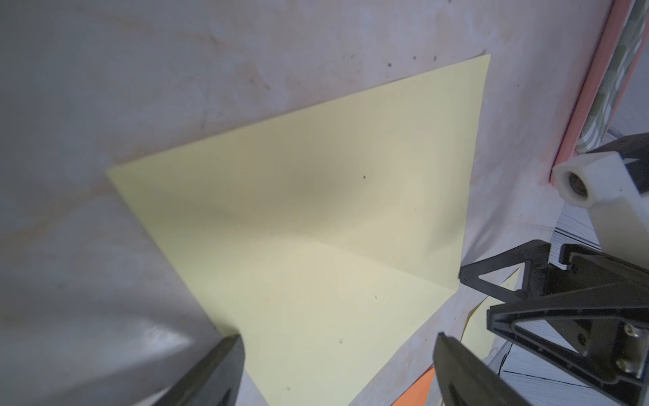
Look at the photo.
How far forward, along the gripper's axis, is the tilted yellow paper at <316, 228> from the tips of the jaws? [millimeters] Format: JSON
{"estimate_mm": 25}
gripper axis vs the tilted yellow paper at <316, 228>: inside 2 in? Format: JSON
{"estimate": true}
